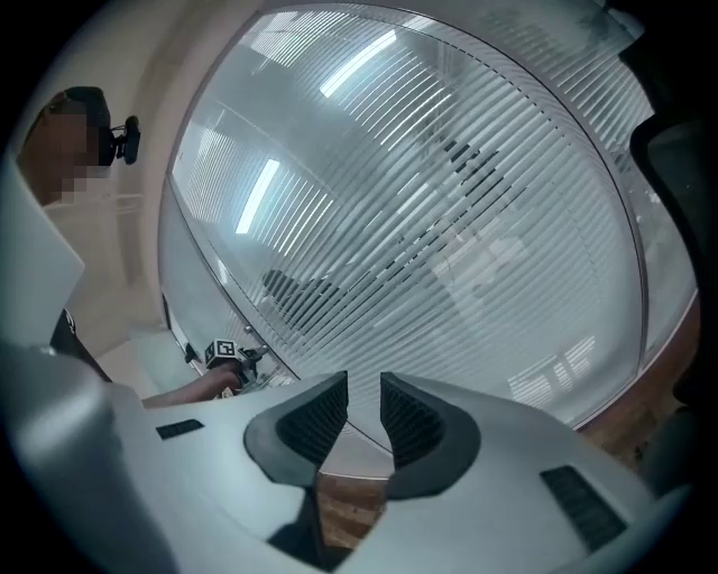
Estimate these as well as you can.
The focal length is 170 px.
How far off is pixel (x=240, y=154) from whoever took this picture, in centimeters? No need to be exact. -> 33
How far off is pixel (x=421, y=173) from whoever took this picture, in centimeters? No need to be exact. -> 24
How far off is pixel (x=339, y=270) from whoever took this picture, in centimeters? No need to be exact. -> 35
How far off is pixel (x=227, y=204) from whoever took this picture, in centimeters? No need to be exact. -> 40
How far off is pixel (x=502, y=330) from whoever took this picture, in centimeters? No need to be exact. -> 28
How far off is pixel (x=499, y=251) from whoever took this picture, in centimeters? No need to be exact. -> 24
